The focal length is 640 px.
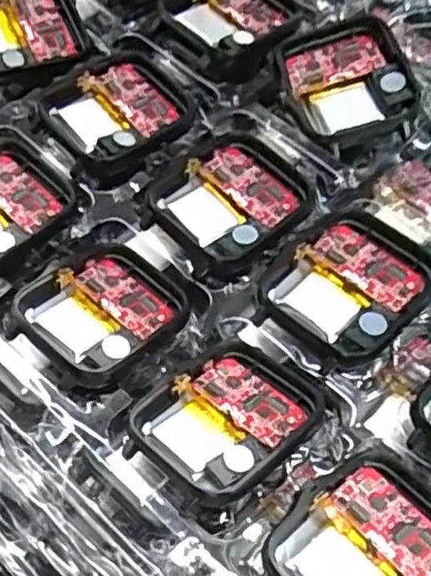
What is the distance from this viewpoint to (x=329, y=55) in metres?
0.236

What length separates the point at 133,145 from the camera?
0.691 feet

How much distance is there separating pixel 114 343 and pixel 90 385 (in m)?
0.014

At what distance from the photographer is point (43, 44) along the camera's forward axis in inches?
9.22

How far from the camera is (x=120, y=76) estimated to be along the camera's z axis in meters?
0.227

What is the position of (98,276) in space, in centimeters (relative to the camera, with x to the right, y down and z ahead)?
(-3.5, -0.2, 18.9)

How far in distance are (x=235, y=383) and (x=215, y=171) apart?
7.0cm

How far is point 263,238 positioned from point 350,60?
0.250 feet

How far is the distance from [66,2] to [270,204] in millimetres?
109

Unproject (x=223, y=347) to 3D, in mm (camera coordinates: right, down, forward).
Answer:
(2, 18, 179)

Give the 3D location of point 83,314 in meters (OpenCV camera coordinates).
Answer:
(-0.038, 0.008, 0.179)

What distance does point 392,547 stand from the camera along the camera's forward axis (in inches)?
5.66

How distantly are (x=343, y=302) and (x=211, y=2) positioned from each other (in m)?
0.126

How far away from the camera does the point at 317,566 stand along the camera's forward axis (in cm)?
14.0

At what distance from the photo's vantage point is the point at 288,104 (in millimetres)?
225

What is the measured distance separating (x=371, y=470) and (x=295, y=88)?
13.0 cm

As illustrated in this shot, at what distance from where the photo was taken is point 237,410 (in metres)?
0.166

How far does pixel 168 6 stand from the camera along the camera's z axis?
0.240 m
